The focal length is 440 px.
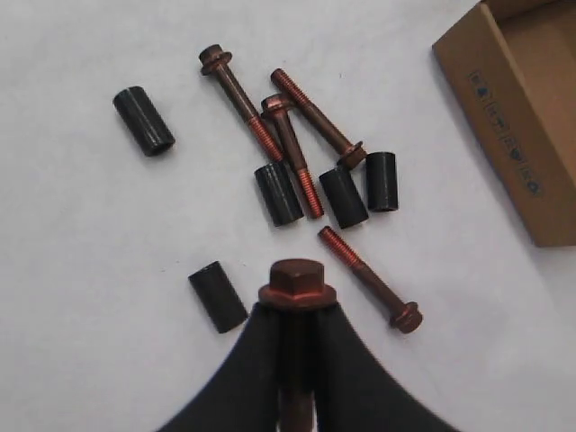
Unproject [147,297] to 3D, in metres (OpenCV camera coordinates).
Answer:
(-0.076, 0.052, 0.231)

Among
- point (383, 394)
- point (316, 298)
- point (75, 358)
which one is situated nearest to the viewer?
point (383, 394)

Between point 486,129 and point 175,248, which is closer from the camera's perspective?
point 175,248

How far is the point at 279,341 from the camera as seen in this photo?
0.097 meters

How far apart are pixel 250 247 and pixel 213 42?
12.1 cm

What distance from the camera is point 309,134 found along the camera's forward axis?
0.264 m

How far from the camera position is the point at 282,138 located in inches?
9.80

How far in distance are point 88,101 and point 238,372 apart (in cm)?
20.2

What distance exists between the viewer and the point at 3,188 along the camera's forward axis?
223 mm

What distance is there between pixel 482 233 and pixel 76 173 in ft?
0.790

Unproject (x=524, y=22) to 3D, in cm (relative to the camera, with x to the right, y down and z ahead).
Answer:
(16.2, -12.1, 31.1)

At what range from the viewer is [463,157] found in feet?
0.942

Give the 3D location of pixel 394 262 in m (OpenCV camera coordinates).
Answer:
(0.061, 0.039, 0.265)

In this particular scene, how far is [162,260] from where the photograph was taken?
23.5 cm

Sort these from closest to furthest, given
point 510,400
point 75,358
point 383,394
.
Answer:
point 383,394, point 75,358, point 510,400

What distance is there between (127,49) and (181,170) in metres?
0.074

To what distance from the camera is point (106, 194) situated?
0.234 meters

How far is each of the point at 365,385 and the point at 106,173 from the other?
198 mm

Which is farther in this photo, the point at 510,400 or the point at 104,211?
the point at 510,400

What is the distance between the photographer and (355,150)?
254mm

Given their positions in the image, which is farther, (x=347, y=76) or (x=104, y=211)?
(x=347, y=76)

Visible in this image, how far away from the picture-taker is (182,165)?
0.245m

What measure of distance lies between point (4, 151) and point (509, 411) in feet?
1.041
